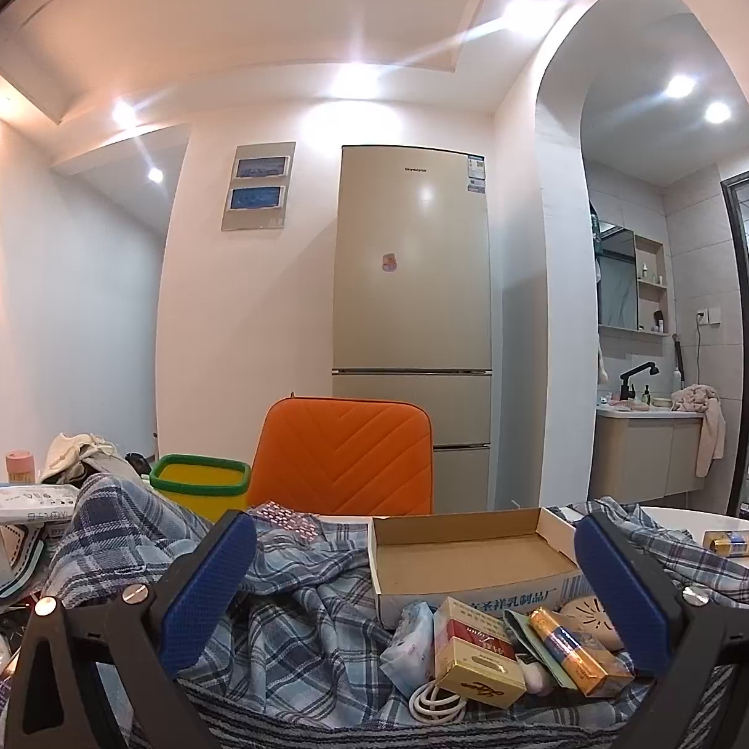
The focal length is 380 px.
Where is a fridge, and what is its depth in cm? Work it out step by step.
Location: (412, 229)
Edges: (333, 328), (490, 329)
Size in the image = √((490 − 333)² + (329 − 328)²) = 157 px
Physical size ≈ 50.8 cm
Depth = focal length × physical size ÷ size in the image = 380 × 50.8 ÷ 157 = 123.0 cm
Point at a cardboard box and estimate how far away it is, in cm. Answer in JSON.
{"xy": [477, 666], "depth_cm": 18.5}
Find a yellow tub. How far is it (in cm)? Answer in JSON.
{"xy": [210, 485], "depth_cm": 40.5}
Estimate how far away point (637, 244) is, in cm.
178.5
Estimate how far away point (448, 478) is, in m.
1.23
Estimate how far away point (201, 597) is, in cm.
7.1
